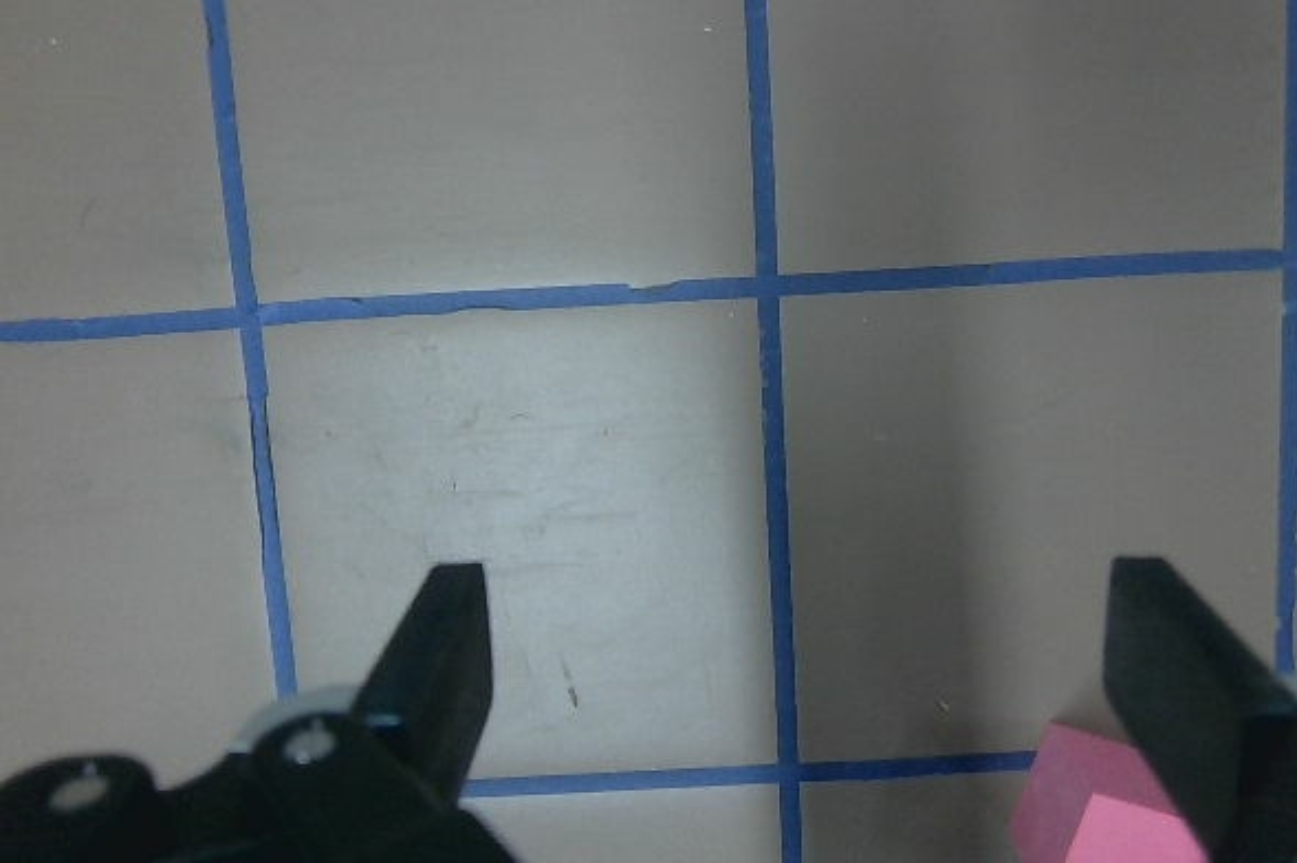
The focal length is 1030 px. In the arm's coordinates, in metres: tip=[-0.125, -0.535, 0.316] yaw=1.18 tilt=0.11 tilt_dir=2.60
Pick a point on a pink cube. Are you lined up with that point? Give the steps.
Pink cube: pixel (1093, 806)
Where the gripper would land: (754, 347)
Error right in the picture ~ 0.138 m
Error up in the picture ~ -0.191 m
Picture right, in the arm's axes = (cos(yaw), sin(yaw)) = (cos(1.18), sin(1.18)) = (0.381, 0.925)
Picture up, in the arm's axes = (-sin(yaw), cos(yaw)) = (-0.925, 0.381)
Move = error right * picture right + error up * picture up = 0.138 * (0.381, 0.925) + (-0.191) * (-0.925, 0.381) = (0.229, 0.055) m
Target = tip + move = (-0.125, -0.535) + (0.229, 0.055) = (0.104, -0.480) m
Distance to move = sqrt(0.229**2 + 0.055**2) = 0.236 m
Lined up (within 0.02 m)? 0.236 >= 0.02, so no
